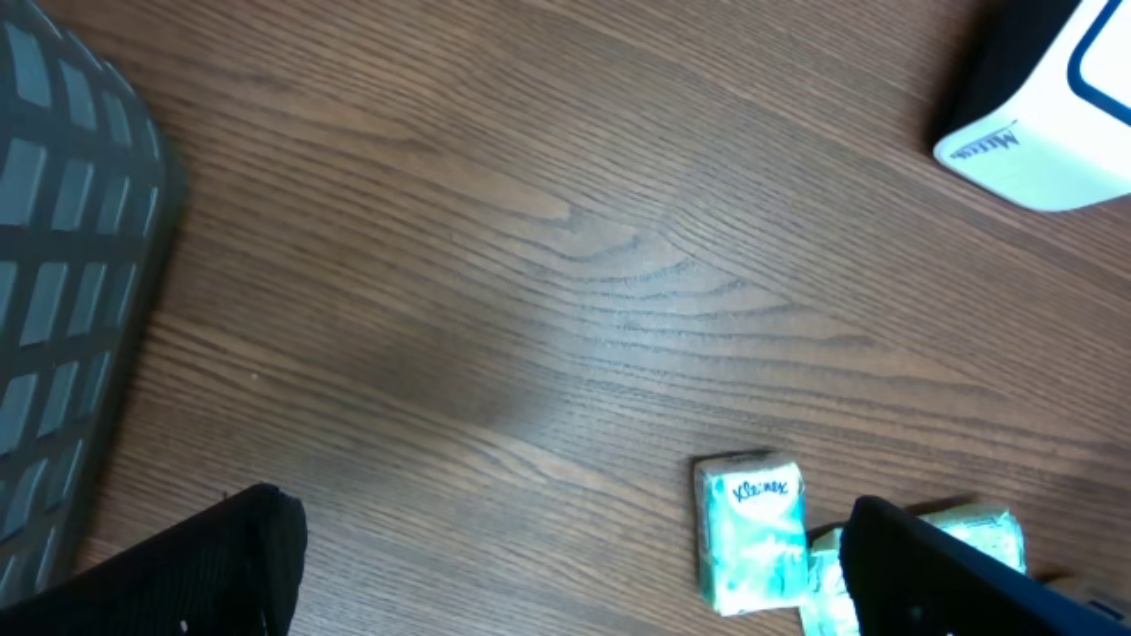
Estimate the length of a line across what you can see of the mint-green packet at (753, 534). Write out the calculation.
Actual span ≈ 5.2 cm
Opposite edges: (699, 538), (805, 532)
Span in the image = √((805 - 699)² + (538 - 532)²) = 106 px
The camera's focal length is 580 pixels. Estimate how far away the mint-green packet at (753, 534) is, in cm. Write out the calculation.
Depth = focal length × actual span / span in the image = 580 × 5.2 / 106 = 28.5 cm
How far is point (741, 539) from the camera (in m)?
0.283
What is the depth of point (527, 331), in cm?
29.3
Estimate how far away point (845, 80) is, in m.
0.310
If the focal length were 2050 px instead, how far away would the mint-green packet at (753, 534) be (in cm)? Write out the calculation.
Depth = focal length × actual span / span in the image = 2050 × 5.2 / 106 = 100.6 cm
